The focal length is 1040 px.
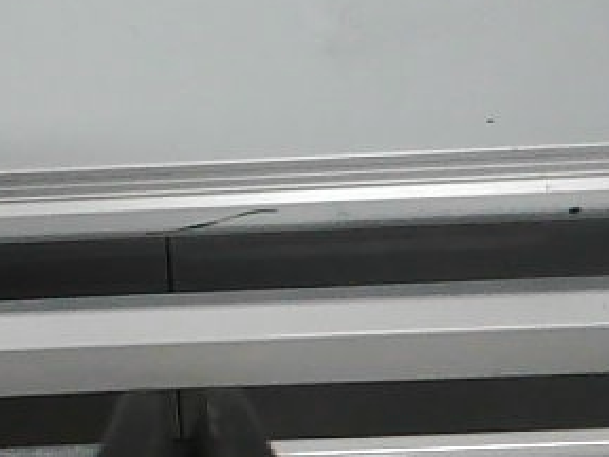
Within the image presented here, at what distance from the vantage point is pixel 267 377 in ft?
0.972

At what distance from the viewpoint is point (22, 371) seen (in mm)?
284

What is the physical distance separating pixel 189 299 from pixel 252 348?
0.071 ft

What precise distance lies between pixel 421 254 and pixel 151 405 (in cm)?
18.2

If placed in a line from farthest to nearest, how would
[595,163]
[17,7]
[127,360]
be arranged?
[127,360], [595,163], [17,7]

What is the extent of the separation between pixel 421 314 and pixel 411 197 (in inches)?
1.74

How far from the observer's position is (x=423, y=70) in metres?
0.242

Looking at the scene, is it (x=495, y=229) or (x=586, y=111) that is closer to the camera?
(x=586, y=111)

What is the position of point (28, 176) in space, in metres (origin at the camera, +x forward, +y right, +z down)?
(0.248, -0.067, -0.012)

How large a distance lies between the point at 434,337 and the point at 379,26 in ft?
0.317

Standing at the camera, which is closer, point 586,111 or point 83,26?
point 83,26

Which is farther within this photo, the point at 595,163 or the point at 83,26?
the point at 595,163

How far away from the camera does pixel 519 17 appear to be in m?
0.236

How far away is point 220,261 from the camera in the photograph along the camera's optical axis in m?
0.274

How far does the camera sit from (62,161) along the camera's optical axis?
0.808 ft

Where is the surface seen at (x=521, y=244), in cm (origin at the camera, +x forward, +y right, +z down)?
(28.2, 5.6, 0.4)

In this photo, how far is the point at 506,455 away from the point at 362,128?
13.5 centimetres

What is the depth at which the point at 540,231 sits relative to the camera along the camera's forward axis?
27.7 cm

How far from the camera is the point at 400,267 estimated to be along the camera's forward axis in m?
0.287

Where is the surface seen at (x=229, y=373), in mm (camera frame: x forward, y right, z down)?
(293, -21, 40)

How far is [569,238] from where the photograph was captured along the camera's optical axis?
28.0 cm

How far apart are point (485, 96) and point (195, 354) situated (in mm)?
104

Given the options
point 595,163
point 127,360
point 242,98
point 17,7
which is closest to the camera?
point 17,7
